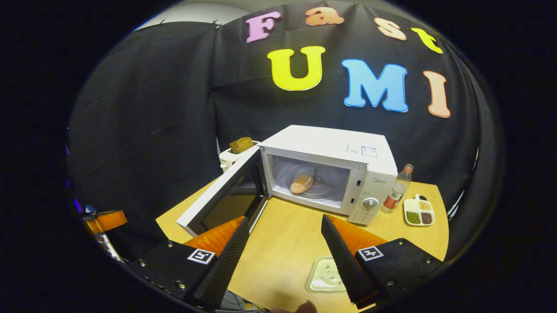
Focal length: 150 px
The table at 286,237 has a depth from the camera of fifteen inches.
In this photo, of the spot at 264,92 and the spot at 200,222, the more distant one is the spot at 264,92.
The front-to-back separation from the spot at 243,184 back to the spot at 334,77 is eight inches.
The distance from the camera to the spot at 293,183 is twenty-one inches.
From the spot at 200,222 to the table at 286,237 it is eleven inches.
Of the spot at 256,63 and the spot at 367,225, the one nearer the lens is the spot at 367,225.
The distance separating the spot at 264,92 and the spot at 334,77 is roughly sixteen inches.
